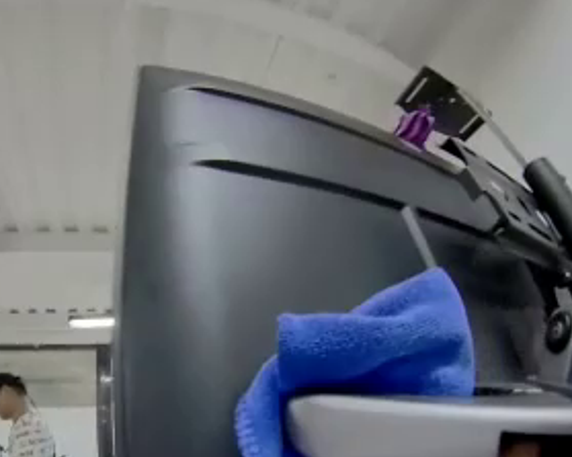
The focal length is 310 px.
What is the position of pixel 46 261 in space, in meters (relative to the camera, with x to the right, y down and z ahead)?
(-1.958, 0.150, 2.100)

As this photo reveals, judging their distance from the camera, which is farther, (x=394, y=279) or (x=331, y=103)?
(x=331, y=103)

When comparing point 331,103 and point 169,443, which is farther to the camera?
point 331,103

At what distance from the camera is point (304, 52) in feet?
5.333

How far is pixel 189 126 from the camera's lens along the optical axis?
0.307 meters

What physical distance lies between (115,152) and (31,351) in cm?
276.3

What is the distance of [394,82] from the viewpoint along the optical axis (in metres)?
1.853

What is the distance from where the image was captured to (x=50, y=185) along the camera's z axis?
1740mm

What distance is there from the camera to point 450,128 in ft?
2.613

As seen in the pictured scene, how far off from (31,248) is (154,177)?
2.455 metres

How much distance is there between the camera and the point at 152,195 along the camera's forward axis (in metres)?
0.227

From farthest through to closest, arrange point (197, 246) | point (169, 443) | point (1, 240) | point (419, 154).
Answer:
1. point (1, 240)
2. point (419, 154)
3. point (197, 246)
4. point (169, 443)

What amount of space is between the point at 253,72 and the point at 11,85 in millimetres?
1224

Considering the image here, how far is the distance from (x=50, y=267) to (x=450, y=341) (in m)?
2.931

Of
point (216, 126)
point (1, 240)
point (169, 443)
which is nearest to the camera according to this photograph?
point (169, 443)

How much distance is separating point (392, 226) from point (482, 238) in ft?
0.771

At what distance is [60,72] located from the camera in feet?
4.269

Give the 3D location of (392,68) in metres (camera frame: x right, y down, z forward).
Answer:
(0.603, -0.901, 1.780)

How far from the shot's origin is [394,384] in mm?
119

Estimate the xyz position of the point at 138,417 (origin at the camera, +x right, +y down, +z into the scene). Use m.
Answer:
(-0.072, 0.092, 0.122)

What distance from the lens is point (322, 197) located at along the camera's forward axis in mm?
316

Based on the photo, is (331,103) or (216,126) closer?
(216,126)

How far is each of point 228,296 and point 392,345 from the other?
11.1cm
